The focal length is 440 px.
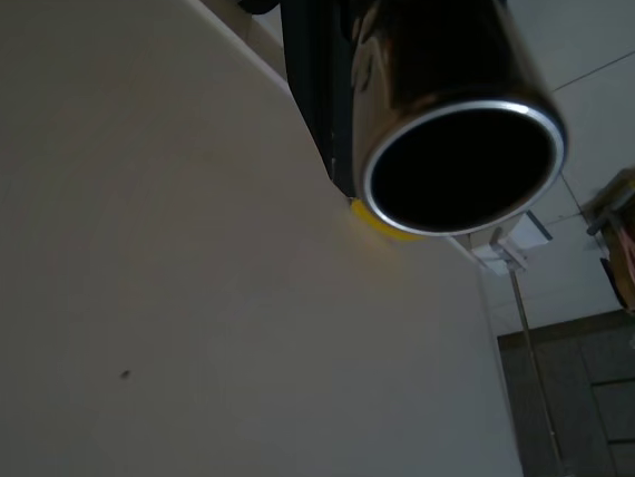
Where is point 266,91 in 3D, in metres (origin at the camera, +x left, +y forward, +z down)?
(0.090, 0.796, -0.262)

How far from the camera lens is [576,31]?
2.685ft

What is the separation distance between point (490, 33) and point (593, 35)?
953 mm

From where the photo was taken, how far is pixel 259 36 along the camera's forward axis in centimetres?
81.3

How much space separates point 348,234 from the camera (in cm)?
83.1

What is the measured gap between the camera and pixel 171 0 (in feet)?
2.232

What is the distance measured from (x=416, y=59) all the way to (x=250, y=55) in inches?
30.37

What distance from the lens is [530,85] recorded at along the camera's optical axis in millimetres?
81

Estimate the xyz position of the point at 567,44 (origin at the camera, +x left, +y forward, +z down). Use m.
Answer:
(-0.485, 0.838, -0.377)

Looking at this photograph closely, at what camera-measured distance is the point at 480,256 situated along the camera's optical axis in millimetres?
1332

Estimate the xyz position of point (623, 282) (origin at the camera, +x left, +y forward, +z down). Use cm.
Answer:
(-77.5, 108.7, 11.2)

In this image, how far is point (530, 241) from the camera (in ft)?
4.421

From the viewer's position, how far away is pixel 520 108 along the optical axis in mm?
81

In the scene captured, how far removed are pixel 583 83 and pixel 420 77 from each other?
1.023 metres

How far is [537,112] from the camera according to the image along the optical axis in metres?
0.082
